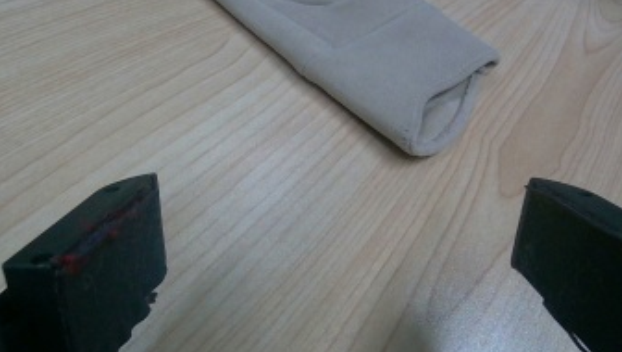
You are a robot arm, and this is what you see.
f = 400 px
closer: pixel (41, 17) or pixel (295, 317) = Pixel (295, 317)
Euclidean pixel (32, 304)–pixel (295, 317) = 0.07 metres
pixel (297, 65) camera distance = 0.17 metres
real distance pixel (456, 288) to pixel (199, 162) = 0.09 metres
